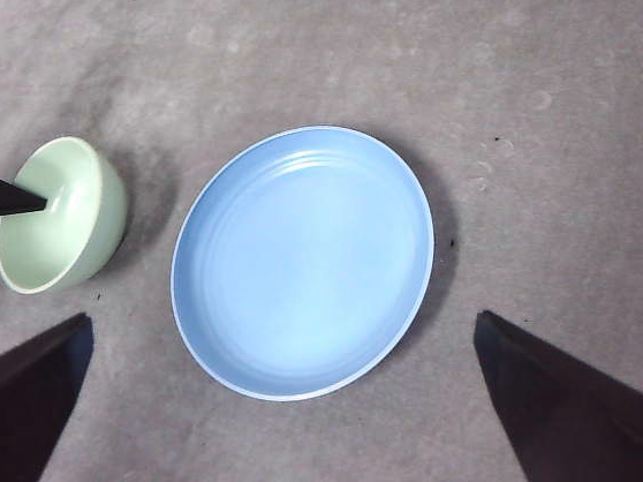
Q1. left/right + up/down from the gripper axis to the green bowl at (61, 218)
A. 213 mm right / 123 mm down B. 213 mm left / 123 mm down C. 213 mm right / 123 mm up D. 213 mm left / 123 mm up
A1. B

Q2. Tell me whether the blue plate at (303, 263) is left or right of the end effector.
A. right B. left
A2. A

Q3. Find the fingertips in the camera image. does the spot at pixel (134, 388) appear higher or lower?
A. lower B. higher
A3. A

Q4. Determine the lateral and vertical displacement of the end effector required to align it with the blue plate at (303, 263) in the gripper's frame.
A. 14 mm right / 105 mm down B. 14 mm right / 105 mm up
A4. A

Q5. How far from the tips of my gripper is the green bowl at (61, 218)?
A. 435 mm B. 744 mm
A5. A

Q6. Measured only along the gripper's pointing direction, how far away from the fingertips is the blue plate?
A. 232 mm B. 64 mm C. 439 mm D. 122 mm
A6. A

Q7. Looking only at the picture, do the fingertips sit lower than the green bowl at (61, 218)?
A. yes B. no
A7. A

